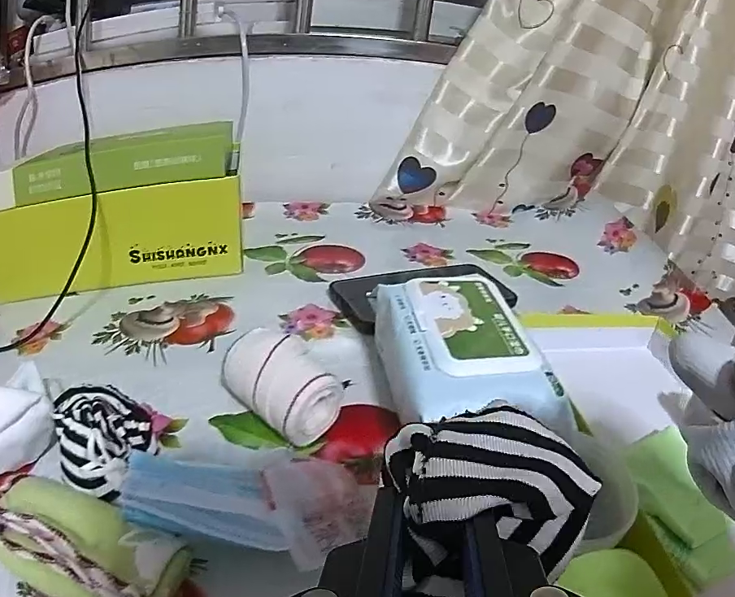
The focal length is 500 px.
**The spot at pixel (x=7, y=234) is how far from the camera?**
37.9 centimetres

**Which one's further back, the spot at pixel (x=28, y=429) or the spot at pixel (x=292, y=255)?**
the spot at pixel (x=292, y=255)

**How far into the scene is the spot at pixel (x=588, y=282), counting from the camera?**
51.5 centimetres

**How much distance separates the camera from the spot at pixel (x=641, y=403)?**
33.6 centimetres

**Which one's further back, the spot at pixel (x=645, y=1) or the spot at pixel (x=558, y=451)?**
the spot at pixel (x=645, y=1)

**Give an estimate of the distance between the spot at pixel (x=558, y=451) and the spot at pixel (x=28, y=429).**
27.3 centimetres

